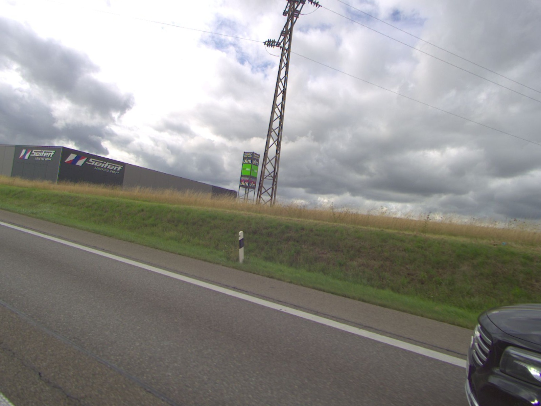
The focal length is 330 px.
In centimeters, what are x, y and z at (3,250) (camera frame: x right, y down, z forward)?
(-552, 95, 682)

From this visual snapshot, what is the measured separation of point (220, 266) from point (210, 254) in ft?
4.86

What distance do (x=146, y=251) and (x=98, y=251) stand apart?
136 cm

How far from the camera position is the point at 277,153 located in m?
21.7

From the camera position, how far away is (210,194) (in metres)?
22.8

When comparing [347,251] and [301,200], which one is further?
[301,200]

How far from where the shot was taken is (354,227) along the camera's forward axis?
11958mm

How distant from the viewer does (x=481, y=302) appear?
7.99 meters

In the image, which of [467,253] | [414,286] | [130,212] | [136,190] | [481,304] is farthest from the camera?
[136,190]

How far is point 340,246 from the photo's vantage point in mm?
10847

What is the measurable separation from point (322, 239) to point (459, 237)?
487 centimetres

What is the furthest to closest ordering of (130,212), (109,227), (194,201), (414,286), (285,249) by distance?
(194,201), (130,212), (109,227), (285,249), (414,286)

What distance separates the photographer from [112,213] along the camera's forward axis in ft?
54.7

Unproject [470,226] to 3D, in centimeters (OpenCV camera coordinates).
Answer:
(737, 83, 1238)

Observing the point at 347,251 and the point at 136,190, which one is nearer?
the point at 347,251

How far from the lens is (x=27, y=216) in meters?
15.0

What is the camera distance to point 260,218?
13.7m

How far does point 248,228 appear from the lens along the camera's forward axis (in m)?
12.9

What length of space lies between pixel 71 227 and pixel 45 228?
1.71m

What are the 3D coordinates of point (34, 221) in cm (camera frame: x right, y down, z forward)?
(-938, 70, 1316)

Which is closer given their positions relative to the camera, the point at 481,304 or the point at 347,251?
the point at 481,304

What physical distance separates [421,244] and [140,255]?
8.08m

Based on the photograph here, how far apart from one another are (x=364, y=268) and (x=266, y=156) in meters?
12.3
